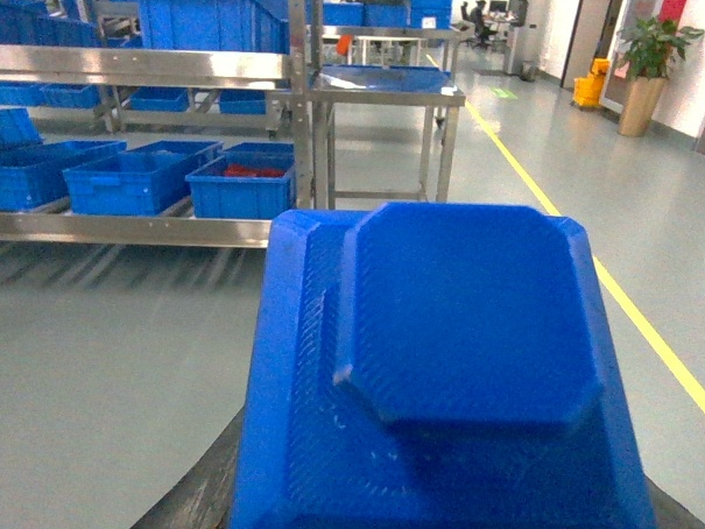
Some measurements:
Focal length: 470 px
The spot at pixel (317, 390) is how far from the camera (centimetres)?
Roughly 6.6 centimetres.
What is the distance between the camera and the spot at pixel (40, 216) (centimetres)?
Depth: 170.8 centimetres.
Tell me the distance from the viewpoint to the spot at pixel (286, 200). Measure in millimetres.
Its depth is about 1711 millimetres.
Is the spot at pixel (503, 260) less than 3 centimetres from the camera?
No.
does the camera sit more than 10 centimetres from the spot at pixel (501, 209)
No.
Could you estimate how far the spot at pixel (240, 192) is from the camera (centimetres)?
The spot at pixel (240, 192) sits about 167.7 centimetres away.
